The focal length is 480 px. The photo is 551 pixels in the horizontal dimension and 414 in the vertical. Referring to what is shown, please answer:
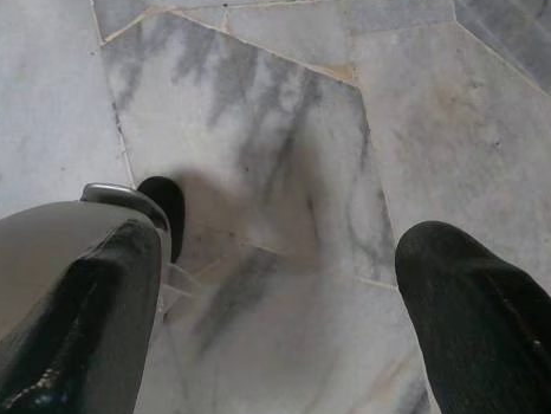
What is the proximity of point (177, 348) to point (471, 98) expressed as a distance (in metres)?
0.52

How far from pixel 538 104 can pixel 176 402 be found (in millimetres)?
636

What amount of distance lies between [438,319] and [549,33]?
0.72 m

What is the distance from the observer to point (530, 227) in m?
0.68

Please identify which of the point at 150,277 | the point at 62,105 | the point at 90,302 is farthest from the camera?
the point at 62,105

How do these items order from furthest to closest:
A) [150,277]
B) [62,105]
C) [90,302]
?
[62,105]
[150,277]
[90,302]

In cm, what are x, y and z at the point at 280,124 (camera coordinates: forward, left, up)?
(63.7, -0.6, 10.8)

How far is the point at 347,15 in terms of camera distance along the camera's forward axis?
0.64 meters

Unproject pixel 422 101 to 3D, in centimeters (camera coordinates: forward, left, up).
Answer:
(65.9, -19.6, 14.1)

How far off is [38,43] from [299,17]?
340 millimetres

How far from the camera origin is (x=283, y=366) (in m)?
0.65

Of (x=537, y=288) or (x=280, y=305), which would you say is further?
(x=280, y=305)

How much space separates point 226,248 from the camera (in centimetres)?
63.4

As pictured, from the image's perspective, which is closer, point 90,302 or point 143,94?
point 90,302

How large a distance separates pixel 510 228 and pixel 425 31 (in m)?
0.29

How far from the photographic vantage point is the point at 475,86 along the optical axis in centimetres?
66.7

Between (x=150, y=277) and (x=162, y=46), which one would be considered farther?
(x=162, y=46)

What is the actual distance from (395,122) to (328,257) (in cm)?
20.2

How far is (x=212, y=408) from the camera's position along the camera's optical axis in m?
0.64

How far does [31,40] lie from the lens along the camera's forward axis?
59.5cm

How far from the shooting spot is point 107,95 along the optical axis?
0.61 metres

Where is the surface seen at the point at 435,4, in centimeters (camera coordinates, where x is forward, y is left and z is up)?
(65.3, -21.1, 26.8)

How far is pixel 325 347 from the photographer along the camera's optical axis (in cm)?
65.4
